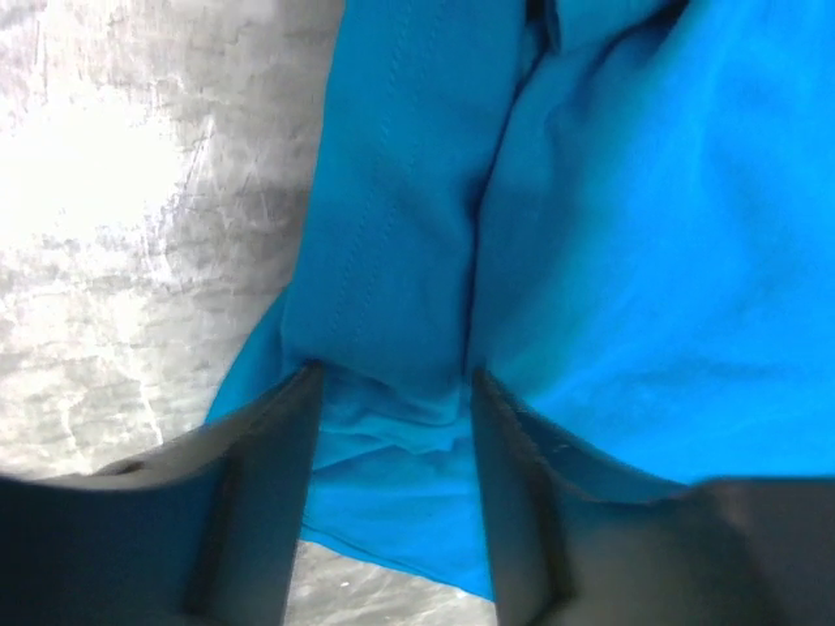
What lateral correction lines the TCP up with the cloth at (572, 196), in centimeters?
I need to move sideways to line up with the cloth at (572, 196), and the move is 4.0 cm to the right.
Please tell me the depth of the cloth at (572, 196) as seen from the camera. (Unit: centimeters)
The distance from the camera to the cloth at (572, 196) is 11.0 cm.
